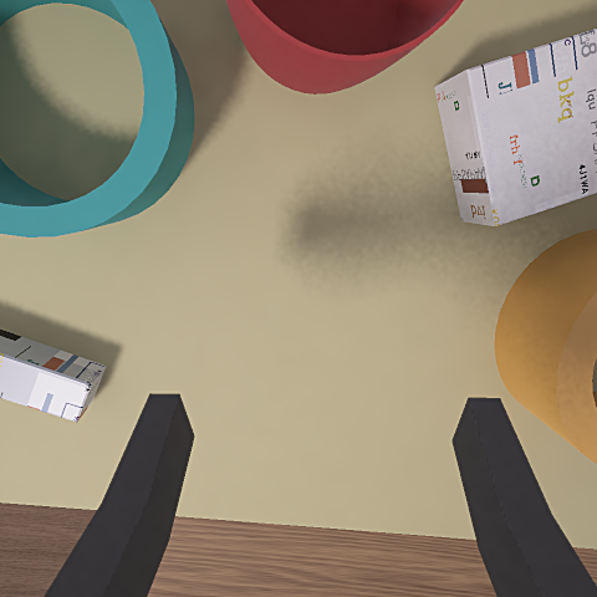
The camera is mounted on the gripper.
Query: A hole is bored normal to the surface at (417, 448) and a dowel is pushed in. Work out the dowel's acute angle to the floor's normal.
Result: 0°
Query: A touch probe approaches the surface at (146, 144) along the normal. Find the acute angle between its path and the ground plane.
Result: 90°
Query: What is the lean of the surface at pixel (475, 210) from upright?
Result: 0°
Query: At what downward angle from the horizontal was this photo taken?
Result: 74°
